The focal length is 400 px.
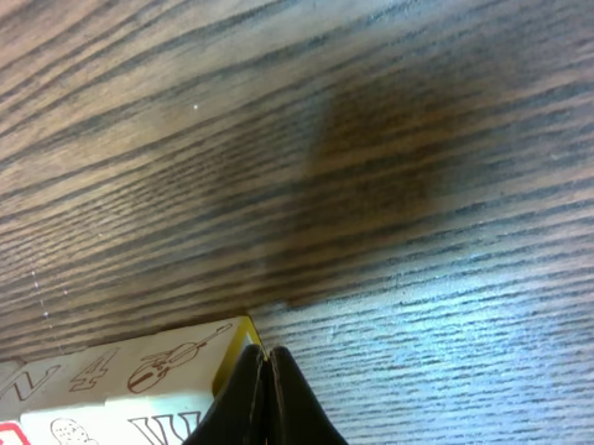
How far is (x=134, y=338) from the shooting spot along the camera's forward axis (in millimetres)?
122

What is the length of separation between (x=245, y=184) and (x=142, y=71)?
3.7 centimetres

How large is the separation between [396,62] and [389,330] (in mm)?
65

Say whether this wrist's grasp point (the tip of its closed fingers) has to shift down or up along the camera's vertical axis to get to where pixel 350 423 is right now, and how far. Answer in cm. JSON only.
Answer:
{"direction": "down", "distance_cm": 2.5}

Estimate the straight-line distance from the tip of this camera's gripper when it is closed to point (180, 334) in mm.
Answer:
32

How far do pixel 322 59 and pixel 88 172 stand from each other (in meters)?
0.068

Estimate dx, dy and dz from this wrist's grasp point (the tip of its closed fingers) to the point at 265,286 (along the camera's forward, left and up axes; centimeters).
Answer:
(1.3, 0.0, 1.7)

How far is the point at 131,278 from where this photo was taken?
0.115 m

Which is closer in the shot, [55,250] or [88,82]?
[88,82]

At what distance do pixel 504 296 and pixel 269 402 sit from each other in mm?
60

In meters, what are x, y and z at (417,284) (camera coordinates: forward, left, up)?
(0.101, -0.029, -0.015)

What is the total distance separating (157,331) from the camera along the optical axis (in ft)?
0.393

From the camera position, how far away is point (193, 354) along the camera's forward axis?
100 mm

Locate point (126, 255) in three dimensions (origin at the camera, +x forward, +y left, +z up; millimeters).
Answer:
(112, 49, -9)

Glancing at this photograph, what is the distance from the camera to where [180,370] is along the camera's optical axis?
0.095 m

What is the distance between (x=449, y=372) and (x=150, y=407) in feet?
0.248

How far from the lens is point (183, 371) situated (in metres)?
0.094

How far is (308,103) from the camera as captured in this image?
90mm

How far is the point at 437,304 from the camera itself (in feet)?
0.334

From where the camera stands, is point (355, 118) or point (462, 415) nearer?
point (355, 118)

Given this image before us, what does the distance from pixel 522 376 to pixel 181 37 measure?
0.117 meters

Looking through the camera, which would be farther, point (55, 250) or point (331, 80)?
point (55, 250)

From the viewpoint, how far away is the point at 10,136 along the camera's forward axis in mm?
105

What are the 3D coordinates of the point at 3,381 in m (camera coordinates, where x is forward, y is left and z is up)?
(0.126, 0.099, -0.054)

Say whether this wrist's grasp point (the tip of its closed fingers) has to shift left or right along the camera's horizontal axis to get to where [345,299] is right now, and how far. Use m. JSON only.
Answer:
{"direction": "right", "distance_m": 0.021}
